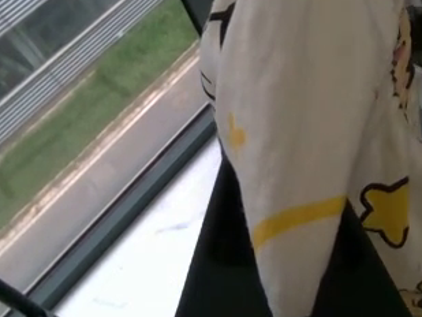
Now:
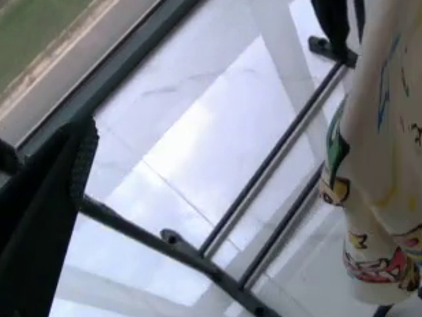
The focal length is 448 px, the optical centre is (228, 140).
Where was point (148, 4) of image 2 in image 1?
[151, 133]
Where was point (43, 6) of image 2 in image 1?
[52, 138]
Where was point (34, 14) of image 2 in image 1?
[44, 146]
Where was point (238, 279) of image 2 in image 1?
out of view
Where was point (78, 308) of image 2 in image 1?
out of view
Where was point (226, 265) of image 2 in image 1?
out of view
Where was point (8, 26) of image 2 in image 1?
[18, 159]
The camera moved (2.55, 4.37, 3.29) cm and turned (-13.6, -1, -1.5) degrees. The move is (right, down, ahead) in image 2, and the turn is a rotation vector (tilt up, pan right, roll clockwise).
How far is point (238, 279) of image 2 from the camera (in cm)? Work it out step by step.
Match in image 1: out of view, so can't triangulate
Estimated depth ≈ 93.7 cm
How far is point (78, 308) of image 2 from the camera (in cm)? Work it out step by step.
Match in image 1: out of view, so can't triangulate
Estimated depth ≈ 98.5 cm
